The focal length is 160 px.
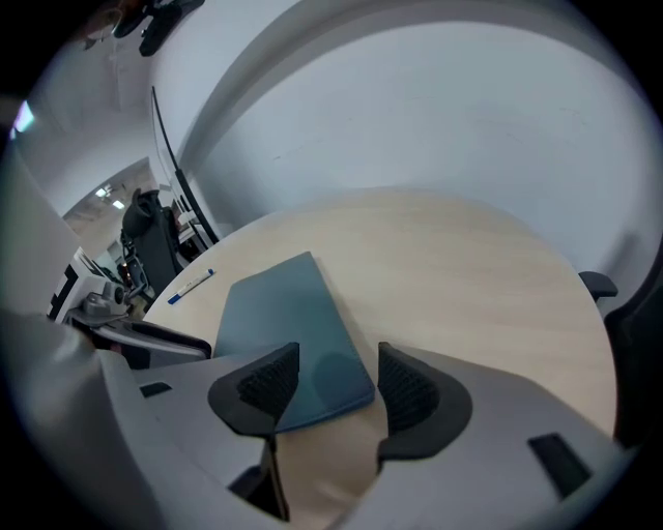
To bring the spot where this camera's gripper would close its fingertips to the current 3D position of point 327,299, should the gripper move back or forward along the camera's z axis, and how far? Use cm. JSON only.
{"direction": "forward", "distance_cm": 4.7}

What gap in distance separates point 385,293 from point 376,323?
4.0cm

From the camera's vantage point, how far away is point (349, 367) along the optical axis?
10.7 centimetres

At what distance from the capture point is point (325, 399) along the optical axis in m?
0.095

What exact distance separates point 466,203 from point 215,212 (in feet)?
7.378

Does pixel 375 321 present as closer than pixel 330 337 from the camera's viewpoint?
No

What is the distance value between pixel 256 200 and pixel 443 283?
4.097 ft

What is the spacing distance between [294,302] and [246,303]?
7.0cm

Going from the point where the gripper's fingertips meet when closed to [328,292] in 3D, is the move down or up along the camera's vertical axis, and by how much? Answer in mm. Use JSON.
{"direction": "up", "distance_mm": 24}

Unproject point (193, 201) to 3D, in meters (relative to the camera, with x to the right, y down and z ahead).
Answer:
(-0.768, -0.354, 0.659)

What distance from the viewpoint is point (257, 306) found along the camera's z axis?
0.541ft

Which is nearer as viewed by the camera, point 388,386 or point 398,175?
point 388,386

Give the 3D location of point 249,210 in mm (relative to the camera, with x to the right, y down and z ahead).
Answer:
(-703, -463, 1195)

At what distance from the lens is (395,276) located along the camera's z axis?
0.609 ft

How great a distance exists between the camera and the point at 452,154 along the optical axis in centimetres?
37.3

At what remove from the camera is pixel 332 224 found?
0.371 metres

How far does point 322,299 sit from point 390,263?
111 millimetres

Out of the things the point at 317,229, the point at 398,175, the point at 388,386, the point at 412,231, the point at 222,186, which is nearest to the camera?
the point at 388,386

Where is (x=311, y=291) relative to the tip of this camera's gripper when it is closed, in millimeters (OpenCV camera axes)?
(-15, -25, 56)

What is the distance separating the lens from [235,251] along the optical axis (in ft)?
1.375

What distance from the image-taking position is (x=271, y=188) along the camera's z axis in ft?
2.965

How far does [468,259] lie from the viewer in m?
0.171

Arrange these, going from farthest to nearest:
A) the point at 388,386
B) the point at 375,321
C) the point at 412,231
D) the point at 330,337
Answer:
the point at 412,231 > the point at 375,321 > the point at 330,337 > the point at 388,386

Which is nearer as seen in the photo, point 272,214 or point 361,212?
point 361,212

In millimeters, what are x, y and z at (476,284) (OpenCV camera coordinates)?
(164, 22, 140)

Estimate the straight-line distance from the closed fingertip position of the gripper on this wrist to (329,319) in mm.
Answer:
30

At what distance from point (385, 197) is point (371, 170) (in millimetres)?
204
